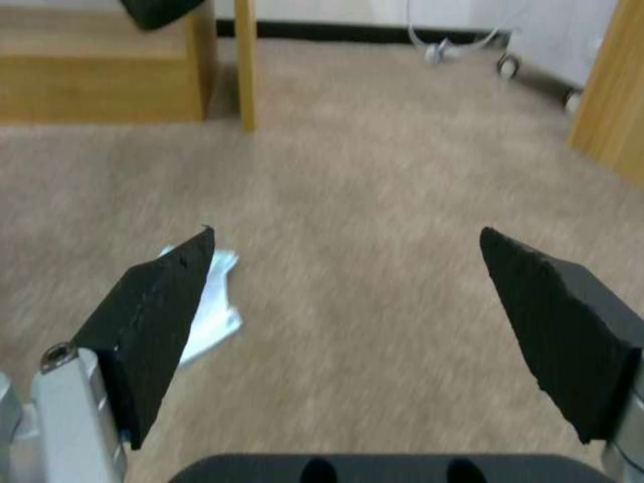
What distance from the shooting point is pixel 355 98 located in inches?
30.82

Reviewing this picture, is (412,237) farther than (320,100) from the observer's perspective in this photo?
No

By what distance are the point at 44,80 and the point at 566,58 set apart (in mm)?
1127

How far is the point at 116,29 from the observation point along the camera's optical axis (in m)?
0.714

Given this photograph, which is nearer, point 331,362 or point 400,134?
point 331,362

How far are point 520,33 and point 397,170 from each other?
2.268 ft

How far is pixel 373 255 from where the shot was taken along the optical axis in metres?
0.409

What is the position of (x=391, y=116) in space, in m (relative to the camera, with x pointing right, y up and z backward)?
(0.153, 0.208, -0.718)

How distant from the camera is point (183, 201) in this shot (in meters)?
0.462

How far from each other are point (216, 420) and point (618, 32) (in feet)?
2.522

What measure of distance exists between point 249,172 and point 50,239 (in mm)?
266

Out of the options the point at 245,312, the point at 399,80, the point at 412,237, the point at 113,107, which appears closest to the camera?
the point at 245,312

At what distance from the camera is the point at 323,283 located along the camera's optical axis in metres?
0.374

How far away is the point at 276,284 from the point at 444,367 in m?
0.186

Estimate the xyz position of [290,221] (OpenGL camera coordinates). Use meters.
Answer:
(-0.043, 0.021, -0.449)

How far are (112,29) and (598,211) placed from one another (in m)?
0.966

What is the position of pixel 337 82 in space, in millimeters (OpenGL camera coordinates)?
(41, 316, -860)

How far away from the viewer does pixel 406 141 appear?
0.639 m

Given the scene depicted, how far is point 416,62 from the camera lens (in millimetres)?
1023

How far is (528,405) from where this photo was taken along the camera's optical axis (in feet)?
0.943

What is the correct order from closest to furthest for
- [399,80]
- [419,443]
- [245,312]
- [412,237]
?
[419,443] → [245,312] → [412,237] → [399,80]

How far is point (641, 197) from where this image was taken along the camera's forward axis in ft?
1.779

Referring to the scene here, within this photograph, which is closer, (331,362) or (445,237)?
(331,362)
